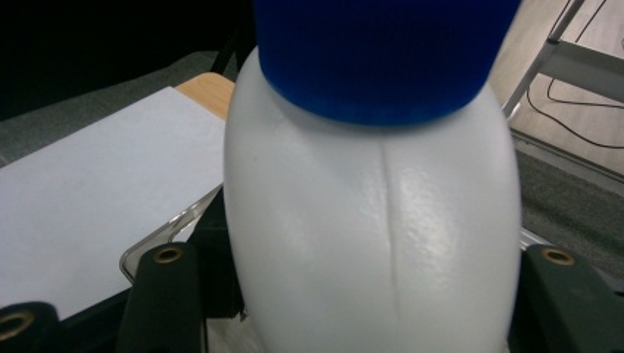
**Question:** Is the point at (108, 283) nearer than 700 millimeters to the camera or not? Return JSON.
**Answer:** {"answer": true}

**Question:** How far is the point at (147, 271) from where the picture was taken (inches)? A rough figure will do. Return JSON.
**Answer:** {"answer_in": 3}

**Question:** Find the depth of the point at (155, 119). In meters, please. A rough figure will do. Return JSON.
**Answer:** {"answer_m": 0.43}

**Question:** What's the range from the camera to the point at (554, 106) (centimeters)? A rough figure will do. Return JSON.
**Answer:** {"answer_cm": 155}

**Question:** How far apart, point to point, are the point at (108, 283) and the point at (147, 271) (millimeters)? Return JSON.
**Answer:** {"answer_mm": 278}

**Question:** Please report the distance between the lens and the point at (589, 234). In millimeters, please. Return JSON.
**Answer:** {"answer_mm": 1094}

